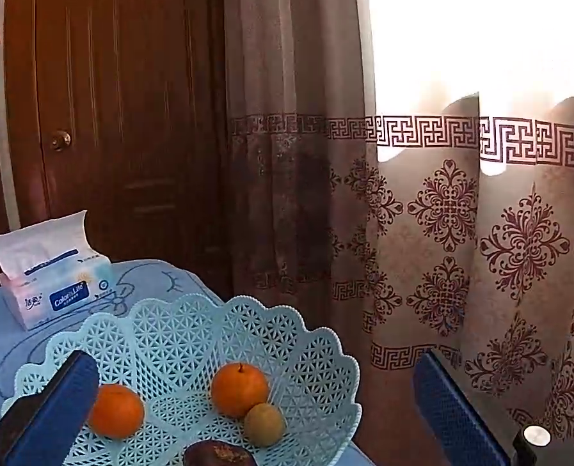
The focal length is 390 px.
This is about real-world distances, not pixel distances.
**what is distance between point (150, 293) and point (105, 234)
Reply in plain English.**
About 971 mm apart.

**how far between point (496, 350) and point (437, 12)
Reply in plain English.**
Straight line: 513 mm.

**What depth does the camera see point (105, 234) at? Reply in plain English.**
1284 mm from the camera.

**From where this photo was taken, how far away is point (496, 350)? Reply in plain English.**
Estimated at 426 mm.

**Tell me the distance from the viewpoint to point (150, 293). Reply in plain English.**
Depth: 440 mm.

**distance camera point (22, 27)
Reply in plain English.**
Looks like 1019 mm.

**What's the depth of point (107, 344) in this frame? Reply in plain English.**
I'd estimate 277 mm.

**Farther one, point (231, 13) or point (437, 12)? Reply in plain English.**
That's point (231, 13).

